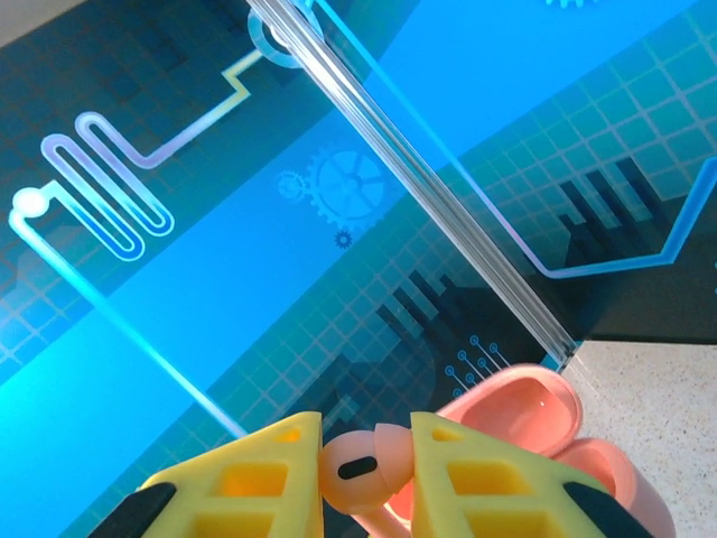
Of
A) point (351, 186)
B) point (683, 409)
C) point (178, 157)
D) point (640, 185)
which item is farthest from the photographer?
point (351, 186)

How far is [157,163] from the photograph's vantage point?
25.45 inches

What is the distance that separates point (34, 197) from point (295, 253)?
36.4 centimetres

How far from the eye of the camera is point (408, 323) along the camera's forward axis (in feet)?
2.482

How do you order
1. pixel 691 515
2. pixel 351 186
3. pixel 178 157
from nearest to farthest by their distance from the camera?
pixel 691 515 < pixel 178 157 < pixel 351 186

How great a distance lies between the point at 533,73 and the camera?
50.7 cm

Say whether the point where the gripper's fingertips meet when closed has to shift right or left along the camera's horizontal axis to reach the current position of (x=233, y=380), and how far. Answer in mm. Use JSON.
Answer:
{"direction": "left", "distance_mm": 190}

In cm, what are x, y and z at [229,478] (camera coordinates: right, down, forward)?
(-2.1, 3.3, 6.9)

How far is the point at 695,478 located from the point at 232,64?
82.8 cm

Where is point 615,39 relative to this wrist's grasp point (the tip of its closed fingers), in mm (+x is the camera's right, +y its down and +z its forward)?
(248, -263, 330)

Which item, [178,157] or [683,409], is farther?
[178,157]

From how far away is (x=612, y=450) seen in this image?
0.097 m

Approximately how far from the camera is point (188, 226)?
2.143 feet

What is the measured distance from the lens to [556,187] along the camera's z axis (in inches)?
23.71

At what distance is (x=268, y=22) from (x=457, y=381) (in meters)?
0.690

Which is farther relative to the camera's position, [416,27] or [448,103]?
[448,103]

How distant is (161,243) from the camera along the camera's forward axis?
638mm

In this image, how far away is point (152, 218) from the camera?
0.637m

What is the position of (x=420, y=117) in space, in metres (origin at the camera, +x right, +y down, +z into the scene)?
(0.096, -0.249, 0.696)

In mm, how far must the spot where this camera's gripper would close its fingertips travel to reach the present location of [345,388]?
632

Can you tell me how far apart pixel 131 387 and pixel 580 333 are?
745 millimetres

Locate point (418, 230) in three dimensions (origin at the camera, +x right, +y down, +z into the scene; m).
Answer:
(0.104, -0.077, 0.781)

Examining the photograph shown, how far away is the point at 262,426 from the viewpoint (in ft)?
2.159

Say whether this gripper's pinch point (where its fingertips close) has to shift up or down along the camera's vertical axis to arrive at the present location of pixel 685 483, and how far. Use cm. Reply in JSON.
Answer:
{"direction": "down", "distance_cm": 19.5}

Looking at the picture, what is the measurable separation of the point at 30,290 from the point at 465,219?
0.669m

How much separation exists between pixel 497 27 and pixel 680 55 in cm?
18.8

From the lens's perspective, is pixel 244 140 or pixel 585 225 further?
pixel 244 140
